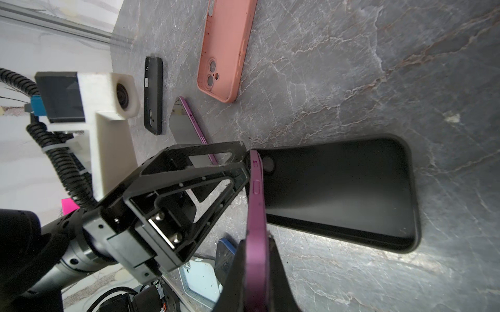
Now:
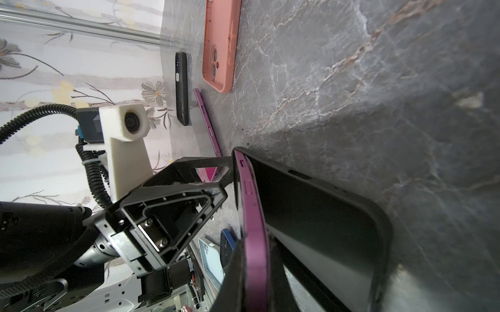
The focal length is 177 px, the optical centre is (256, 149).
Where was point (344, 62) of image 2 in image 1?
[363, 88]
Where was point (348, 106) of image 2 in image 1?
[367, 119]
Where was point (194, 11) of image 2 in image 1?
[180, 19]
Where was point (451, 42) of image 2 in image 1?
[440, 83]
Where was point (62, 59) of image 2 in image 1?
out of view
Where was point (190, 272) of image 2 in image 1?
[160, 300]
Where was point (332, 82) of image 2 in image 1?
[352, 101]
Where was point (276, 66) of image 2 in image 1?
[294, 84]
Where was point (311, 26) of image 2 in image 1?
[333, 58]
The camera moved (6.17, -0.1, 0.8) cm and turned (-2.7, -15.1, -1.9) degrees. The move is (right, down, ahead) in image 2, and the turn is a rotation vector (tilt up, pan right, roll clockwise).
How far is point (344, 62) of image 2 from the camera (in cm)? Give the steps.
Match in image 1: (363, 88)
Lens distortion: small, but non-square pixels can throw off triangulation
Depth: about 9.2 cm
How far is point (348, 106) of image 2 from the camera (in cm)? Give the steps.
Match in image 1: (367, 119)
Lens distortion: small
Without the rotation = (367, 119) rotated by (2.7, 15.1, 1.9) degrees = (450, 107)
Parallax in x = 450 - 348 = 102 px
Pixels from centre = 450 - 256 = 194 px
Depth = (focal length * move right - pixels from centre * move ahead) / parallax = (177 * 6.17 - 194 * 0.8) / 102 = (1092.09 - 155.2) / 102 = 936.89 / 102 = 9.2 cm
